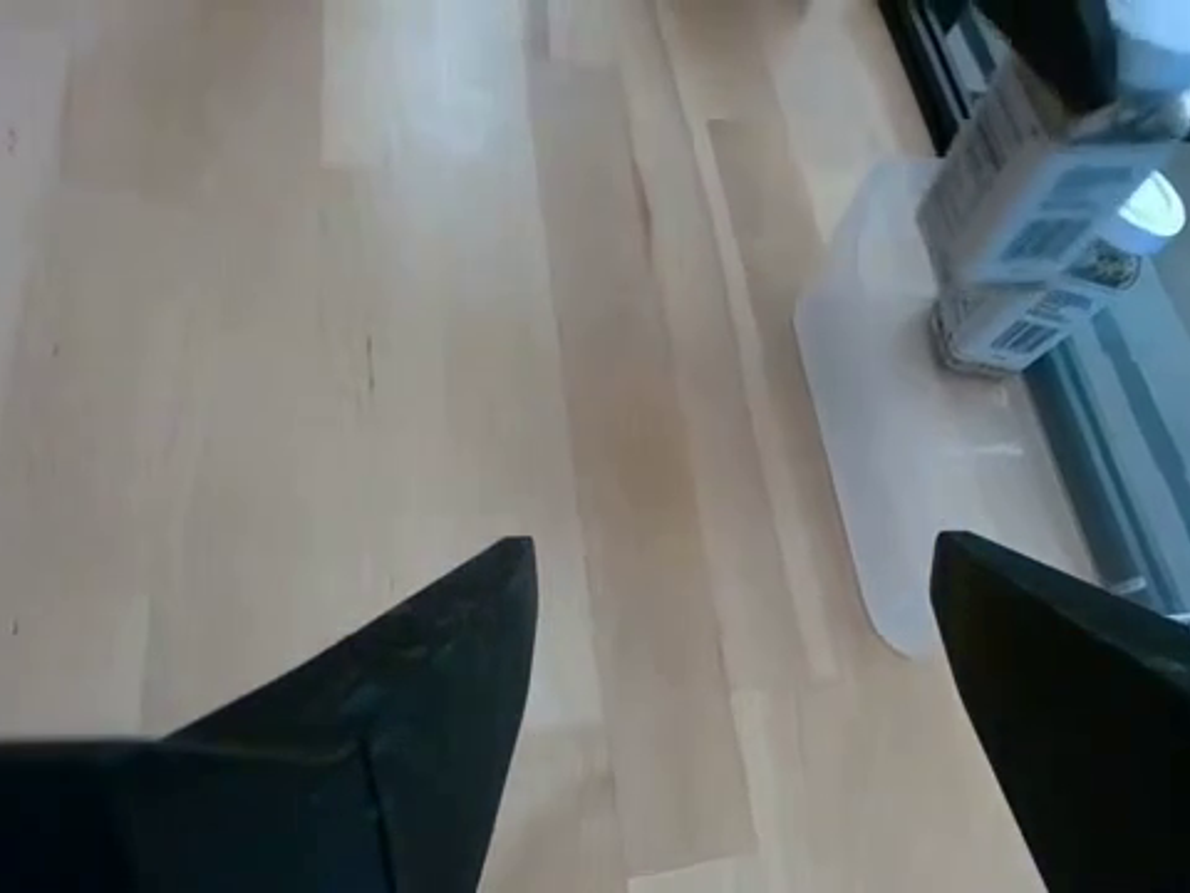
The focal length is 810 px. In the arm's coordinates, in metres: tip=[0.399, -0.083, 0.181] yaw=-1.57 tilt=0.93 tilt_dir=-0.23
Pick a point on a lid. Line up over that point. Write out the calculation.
Lid: pixel (1154, 219)
Where the gripper would land: (521, 783)
Error right in the image ≈ 0.208 m
Error up in the image ≈ 0.195 m
Image right, in the arm's axes = (cos(yaw), sin(yaw)) = (cos(-1.57), sin(-1.57)) = (0.001, -1.000)
Image up, in the arm's axes = (-sin(yaw), cos(yaw)) = (1.000, 0.001)
Move = error right * image right + error up * image up = 0.208 * (0.001, -1.000) + 0.195 * (1.000, 0.001) = (0.195, -0.208) m
New position = tip + move = (0.399, -0.083) + (0.195, -0.208) = (0.594, -0.291) m
Distance to move = sqrt(0.195^2 + (-0.208)^2) = 0.285 m
Lined up to begin with (within 0.02 m)? 0.285 >= 0.02, so no
